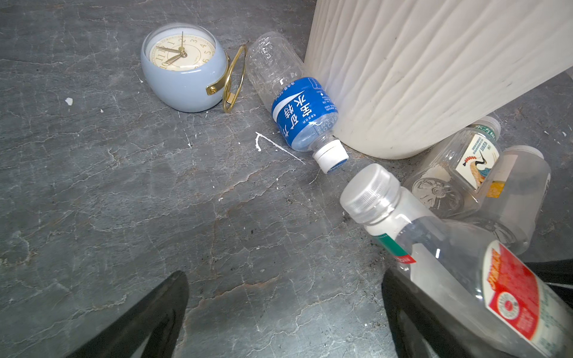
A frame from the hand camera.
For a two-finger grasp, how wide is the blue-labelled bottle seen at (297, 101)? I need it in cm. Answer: About 5.7 cm, judging by the image.
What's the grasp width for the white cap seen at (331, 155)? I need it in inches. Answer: Close to 1.2 in.
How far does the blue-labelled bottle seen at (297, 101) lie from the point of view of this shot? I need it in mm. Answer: 197 mm from the camera.
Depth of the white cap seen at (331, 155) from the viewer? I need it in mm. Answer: The camera is 197 mm from the white cap seen at (331, 155).
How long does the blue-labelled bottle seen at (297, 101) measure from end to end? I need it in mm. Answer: About 165 mm, I think.
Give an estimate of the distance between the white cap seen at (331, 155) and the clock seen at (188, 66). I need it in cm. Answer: I get 17.1 cm.
